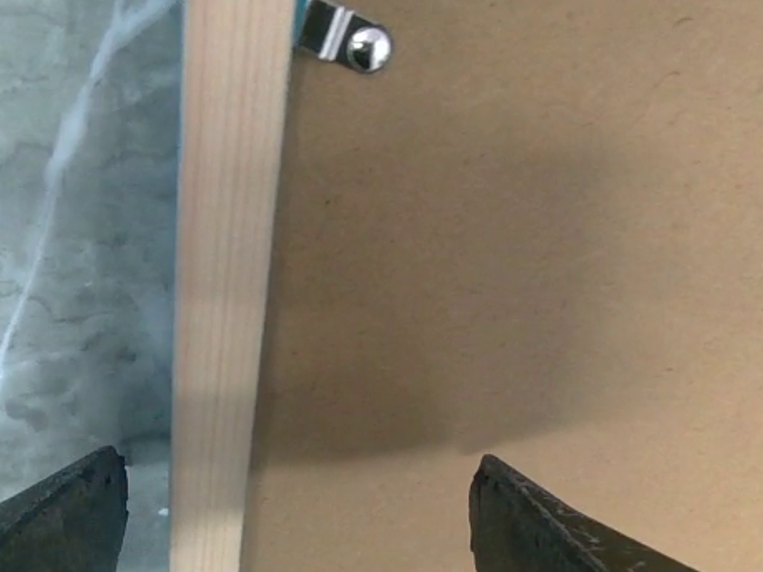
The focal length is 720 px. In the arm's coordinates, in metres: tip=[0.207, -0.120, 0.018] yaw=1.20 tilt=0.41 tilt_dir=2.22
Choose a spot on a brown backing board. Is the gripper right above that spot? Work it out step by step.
Brown backing board: at (654, 260)
Where the gripper would land: (290, 440)
Error right in the picture ≈ 0.075 m
Error up in the picture ≈ 0.038 m
Picture right, in the arm's axes = (cos(yaw), sin(yaw)) = (cos(1.20), sin(1.20)) = (0.362, 0.932)
Picture up, in the arm's axes = (-sin(yaw), cos(yaw)) = (-0.932, 0.362)
Move = error right · picture right + error up · picture up = 0.075 · (0.362, 0.932) + 0.038 · (-0.932, 0.362) = (-0.008, 0.084) m
New position = tip + move = (0.207, -0.120) + (-0.008, 0.084) = (0.199, -0.036) m
Length of the move = √((-0.008)² + 0.084²) = 0.084 m
Lined up (within 0.02 m)? 0.084 ≥ 0.02, so no
